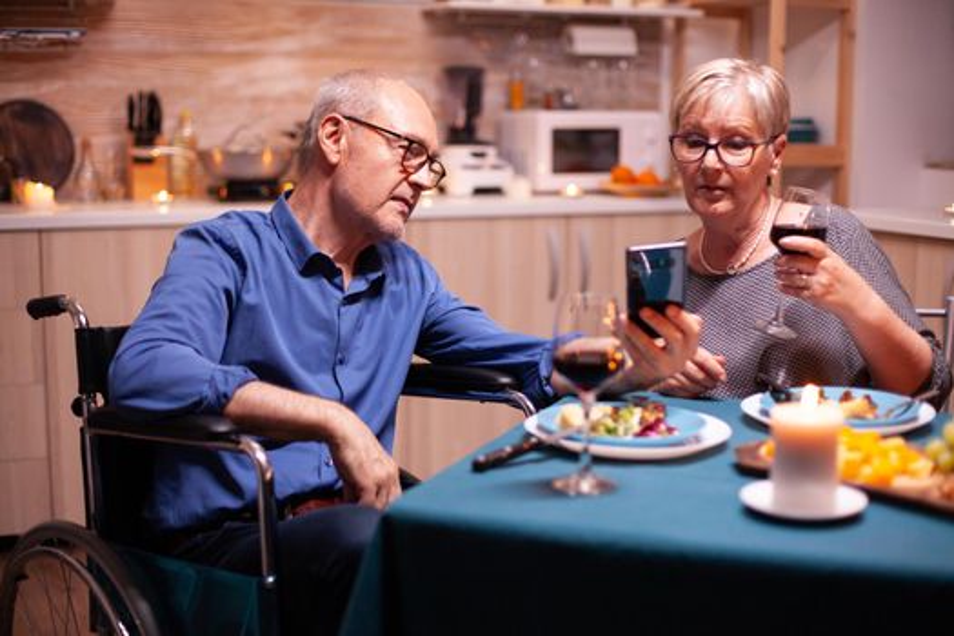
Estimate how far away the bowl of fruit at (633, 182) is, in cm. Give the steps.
Opposite edges: (606, 180), (672, 188)
Real span ≈ 22.6 cm
Span in pixels = √((672 - 606)² + (188 - 180)²) = 66 px
Focal length ≈ 1240 px
Distance from the camera = focal length · real span / span in pixels = 1240 · 22.6 / 66 = 424.6 cm
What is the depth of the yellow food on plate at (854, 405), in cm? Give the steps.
Opposite edges: (835, 401), (876, 411)
Real span ≈ 5.5 cm
Span in pixels = √((876 - 835)² + (411 - 401)²) = 42 px
Distance from the camera = focal length · real span / span in pixels = 1240 · 5.5 / 42 = 162.4 cm
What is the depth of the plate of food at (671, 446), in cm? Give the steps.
Opposite edges: (523, 425), (730, 438)
Real span ≈ 25.5 cm
Span in pixels = √((730 - 523)² + (438 - 425)²) = 207 px
Distance from the camera = focal length · real span / span in pixels = 1240 · 25.5 / 207 = 152.8 cm
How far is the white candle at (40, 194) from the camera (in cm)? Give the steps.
Opposite edges: (22, 194), (55, 194)
Real span ≈ 9.7 cm
Span in pixels = 55 - 22 = 33 px
Distance from the camera = focal length · real span / span in pixels = 1240 · 9.7 / 33 = 364.5 cm
